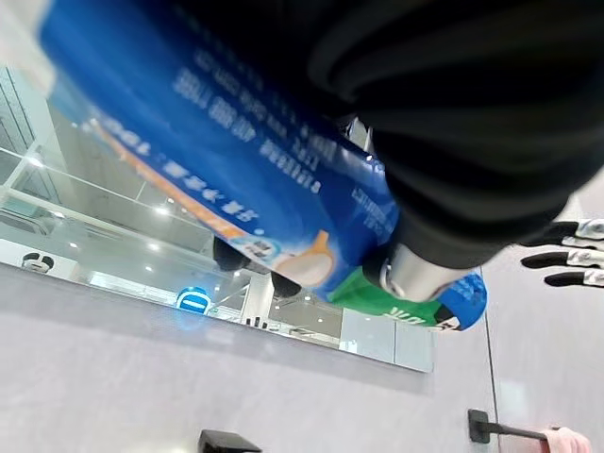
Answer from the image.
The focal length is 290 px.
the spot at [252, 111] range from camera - 7.4 cm.
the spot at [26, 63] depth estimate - 6.4 cm.
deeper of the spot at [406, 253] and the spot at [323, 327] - The spot at [323, 327].
